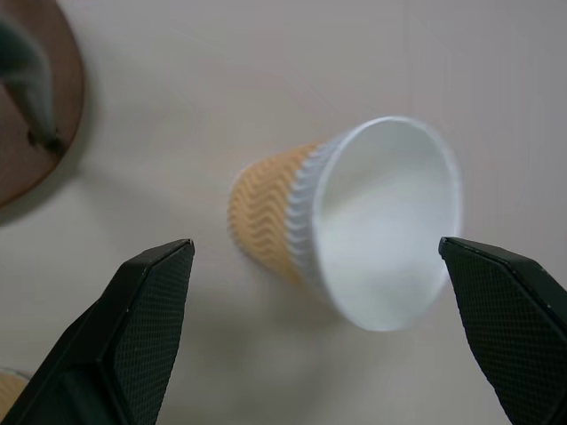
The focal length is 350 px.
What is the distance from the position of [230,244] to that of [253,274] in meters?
0.022

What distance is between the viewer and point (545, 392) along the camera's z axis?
2.55 inches

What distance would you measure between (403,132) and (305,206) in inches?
2.03

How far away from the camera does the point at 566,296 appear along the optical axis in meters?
0.066

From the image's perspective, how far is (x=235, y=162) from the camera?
0.605 feet

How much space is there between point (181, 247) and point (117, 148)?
81 millimetres

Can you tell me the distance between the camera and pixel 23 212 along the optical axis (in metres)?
0.134

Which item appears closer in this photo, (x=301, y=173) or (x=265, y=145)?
(x=301, y=173)

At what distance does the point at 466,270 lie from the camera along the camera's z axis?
0.090 meters

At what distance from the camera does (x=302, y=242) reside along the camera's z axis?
0.126 m

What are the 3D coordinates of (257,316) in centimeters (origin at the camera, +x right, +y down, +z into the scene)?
(-1.4, 5.7, 19.1)

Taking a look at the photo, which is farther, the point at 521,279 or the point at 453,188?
the point at 453,188

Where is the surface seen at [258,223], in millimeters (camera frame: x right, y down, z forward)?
(-11, 5, 157)

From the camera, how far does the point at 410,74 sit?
0.257m

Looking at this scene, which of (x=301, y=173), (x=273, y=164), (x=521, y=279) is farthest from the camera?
(x=273, y=164)

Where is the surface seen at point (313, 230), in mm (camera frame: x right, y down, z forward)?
(10, 6, 121)

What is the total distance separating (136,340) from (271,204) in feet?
0.295

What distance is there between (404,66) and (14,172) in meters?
0.244

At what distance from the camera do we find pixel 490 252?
3.20 inches

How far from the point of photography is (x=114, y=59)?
0.480 ft

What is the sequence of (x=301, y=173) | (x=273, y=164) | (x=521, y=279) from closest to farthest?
(x=521, y=279), (x=301, y=173), (x=273, y=164)

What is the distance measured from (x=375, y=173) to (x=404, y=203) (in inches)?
0.72

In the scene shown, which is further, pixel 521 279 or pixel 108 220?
pixel 108 220
